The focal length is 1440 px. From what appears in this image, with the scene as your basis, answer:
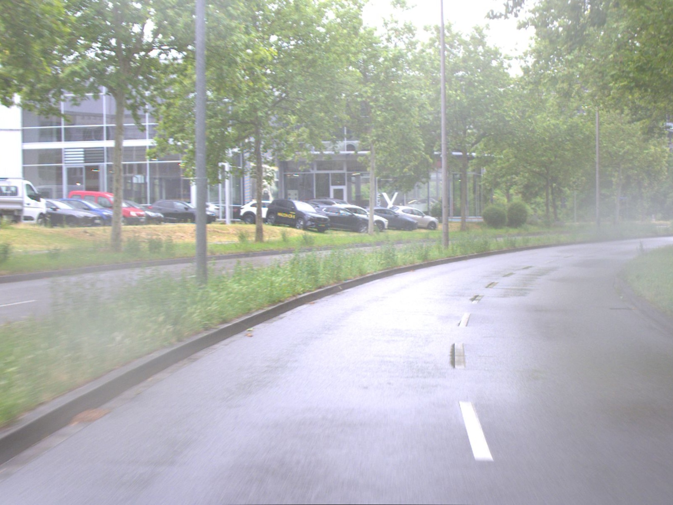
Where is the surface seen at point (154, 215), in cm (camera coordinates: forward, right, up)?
(7215, -911, 185)

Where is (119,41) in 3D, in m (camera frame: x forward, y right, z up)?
(44.53, -6.70, 6.49)

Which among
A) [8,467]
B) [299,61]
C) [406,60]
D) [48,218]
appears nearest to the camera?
[8,467]

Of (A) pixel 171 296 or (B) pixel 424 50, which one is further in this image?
(B) pixel 424 50

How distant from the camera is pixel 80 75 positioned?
4223 centimetres

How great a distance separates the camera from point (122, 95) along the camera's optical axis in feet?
161

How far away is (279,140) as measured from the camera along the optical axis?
60407 millimetres

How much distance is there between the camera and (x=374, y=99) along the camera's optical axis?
2865 inches

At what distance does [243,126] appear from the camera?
203 feet

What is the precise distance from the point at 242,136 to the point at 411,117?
12.1m

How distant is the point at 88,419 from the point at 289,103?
165 feet

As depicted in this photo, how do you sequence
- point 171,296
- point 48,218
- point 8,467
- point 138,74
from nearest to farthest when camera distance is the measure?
point 8,467
point 171,296
point 138,74
point 48,218

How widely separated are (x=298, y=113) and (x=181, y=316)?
48.4m

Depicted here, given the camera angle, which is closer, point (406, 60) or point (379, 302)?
point (379, 302)

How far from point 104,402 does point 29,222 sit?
5003 cm

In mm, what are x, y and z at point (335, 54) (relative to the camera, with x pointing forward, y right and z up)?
(59958, -56, 8207)

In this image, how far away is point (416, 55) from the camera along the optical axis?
72886 mm

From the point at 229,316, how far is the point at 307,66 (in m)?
40.0

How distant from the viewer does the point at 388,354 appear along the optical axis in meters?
17.2

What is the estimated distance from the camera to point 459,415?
11774mm

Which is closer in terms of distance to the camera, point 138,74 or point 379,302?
point 379,302

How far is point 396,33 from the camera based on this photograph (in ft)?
248

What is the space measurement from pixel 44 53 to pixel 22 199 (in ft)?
93.1
